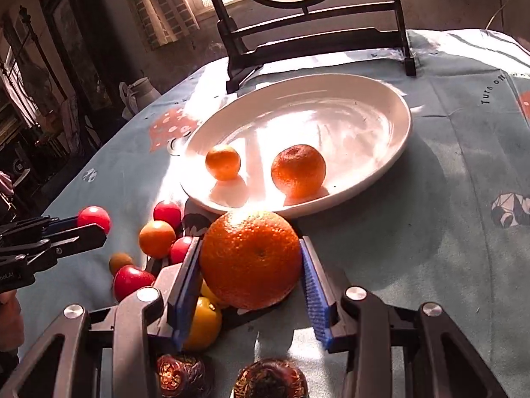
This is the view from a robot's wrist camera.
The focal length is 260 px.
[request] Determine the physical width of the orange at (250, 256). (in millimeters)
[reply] 42
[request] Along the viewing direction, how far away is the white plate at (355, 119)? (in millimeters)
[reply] 283
